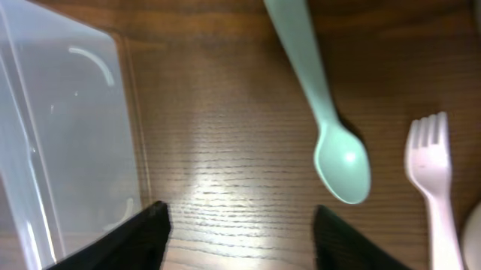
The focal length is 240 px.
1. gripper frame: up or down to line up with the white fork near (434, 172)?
It's down.
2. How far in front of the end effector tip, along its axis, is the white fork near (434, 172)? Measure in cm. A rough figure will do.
Roughly 7 cm ahead of the tips.
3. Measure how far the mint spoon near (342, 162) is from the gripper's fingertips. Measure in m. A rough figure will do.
Around 0.10 m, I'd say.
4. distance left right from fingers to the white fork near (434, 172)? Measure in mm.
That's 132 mm right.
